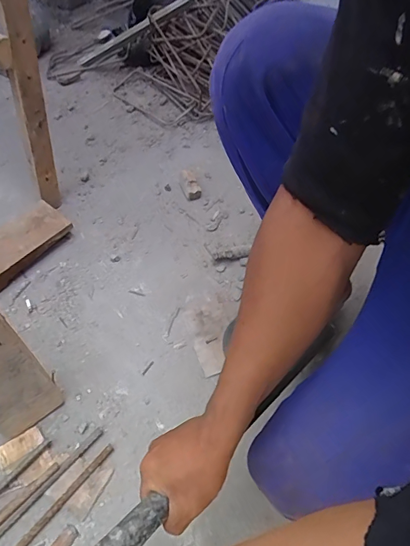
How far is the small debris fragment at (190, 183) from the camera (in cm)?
102.9
